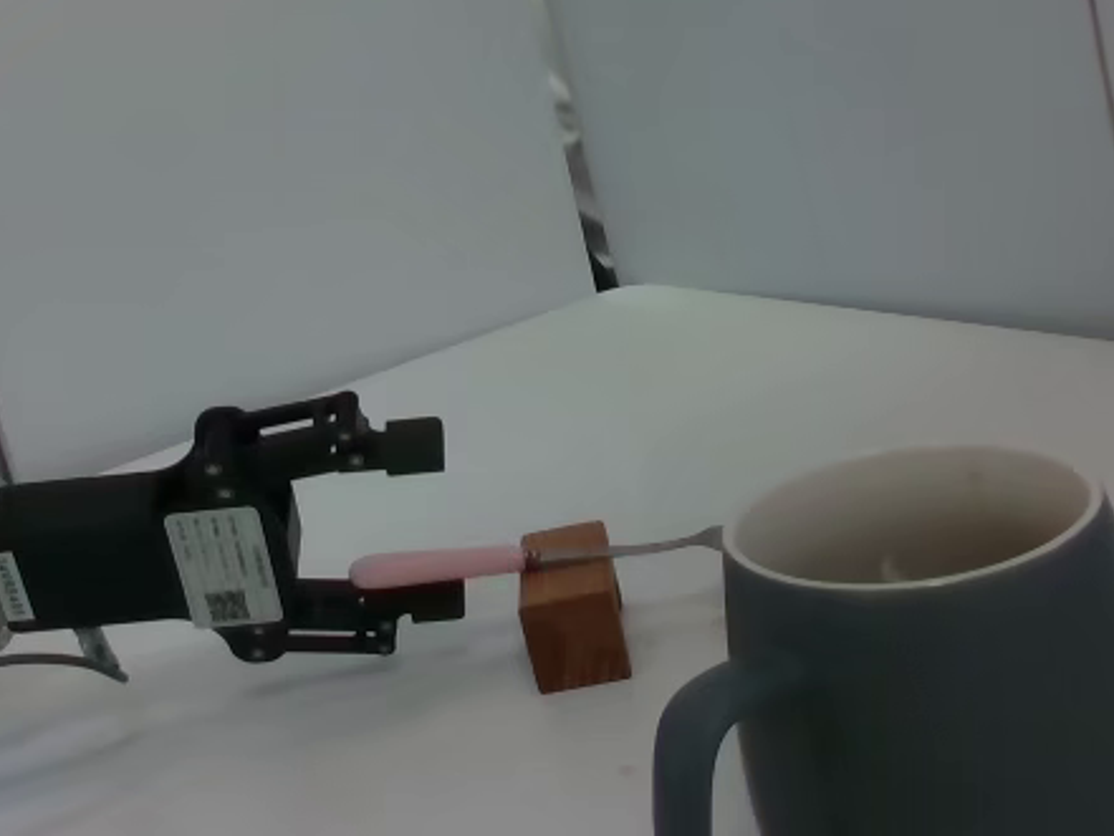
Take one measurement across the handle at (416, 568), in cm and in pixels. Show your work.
Actual size ≈ 5.9 cm
Edge pixels: (349, 574), (523, 560)
Apparent size = √((523 - 349)² + (574 - 560)²) = 175 px
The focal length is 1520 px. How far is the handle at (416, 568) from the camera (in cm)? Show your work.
Depth = focal length × actual size / apparent size = 1520 × 5.9 / 175 = 51.2 cm
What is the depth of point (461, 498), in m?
0.682
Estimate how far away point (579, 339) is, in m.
0.912
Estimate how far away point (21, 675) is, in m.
0.607
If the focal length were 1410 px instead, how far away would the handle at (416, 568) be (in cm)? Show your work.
Depth = focal length × actual size / apparent size = 1410 × 5.9 / 175 = 47.5 cm
